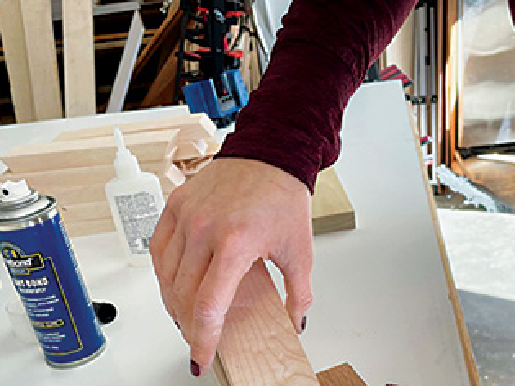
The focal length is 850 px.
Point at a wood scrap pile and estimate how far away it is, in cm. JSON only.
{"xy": [95, 167], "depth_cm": 82.4}
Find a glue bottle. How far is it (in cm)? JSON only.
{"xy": [133, 203], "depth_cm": 74.2}
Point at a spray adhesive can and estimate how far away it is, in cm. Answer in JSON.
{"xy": [46, 275], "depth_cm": 60.9}
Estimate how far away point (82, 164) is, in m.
0.83
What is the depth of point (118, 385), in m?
0.64
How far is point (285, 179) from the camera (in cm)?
56.9
